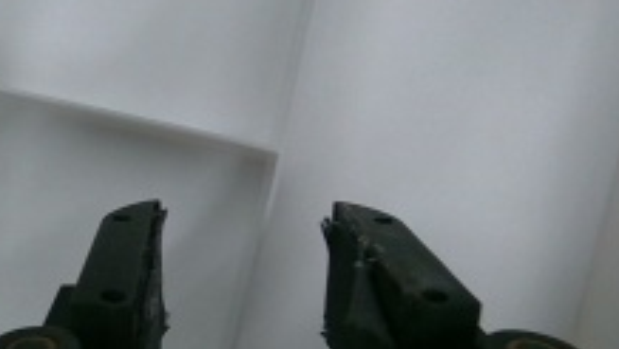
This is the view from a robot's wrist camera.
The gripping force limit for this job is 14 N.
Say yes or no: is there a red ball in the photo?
No, there isn't.
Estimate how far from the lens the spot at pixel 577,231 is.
It's roughly 15.7 cm from the lens.
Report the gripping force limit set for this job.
The gripping force limit is 14 N.
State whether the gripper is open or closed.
The gripper is open.
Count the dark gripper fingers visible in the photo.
There are two dark gripper fingers.
